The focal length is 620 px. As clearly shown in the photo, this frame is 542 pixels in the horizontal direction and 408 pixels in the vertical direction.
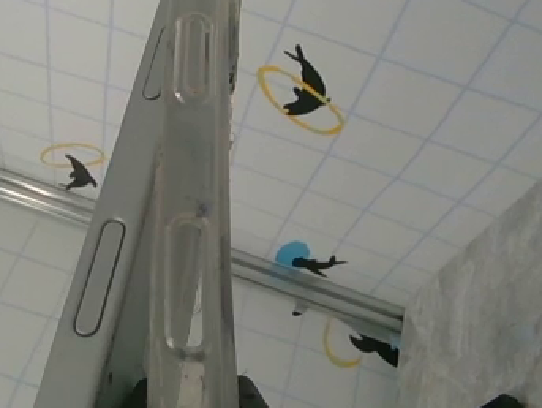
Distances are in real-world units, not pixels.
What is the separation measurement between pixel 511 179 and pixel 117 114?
42.8cm

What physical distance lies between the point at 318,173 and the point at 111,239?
62.9 centimetres

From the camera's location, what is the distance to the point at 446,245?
769mm

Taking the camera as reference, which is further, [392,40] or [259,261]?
[259,261]

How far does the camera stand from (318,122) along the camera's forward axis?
2.132ft

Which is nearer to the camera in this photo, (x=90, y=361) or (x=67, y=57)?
(x=90, y=361)

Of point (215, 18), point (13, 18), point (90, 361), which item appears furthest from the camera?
point (13, 18)

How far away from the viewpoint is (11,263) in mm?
819

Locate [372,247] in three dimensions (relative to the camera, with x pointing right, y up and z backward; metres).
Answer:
(0.125, -0.054, -0.809)

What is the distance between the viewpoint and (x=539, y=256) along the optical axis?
576 mm

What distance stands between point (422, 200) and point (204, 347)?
661 millimetres

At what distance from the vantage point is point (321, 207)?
2.512ft

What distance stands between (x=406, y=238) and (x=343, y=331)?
0.645 feet

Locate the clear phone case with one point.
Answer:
(204, 170)

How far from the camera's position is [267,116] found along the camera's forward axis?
66.0 cm

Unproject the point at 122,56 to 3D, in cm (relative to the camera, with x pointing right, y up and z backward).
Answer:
(-15.5, 15.5, -63.0)

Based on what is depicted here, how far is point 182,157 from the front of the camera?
0.09 meters

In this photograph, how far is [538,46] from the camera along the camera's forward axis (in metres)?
0.53

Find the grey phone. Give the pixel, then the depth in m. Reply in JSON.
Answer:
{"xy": [95, 328], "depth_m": 0.085}
